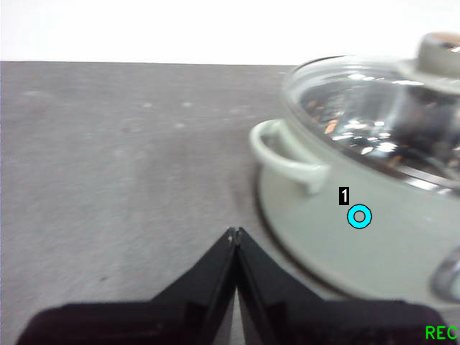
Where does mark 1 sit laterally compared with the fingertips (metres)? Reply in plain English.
The left-right offset of mark 1 with respect to the end effector is 0.085 metres right.
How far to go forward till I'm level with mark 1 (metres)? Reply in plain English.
Ignoring sideways offset, mark 1 is ahead of the fingertips along the gripper's axis by 0.085 metres.
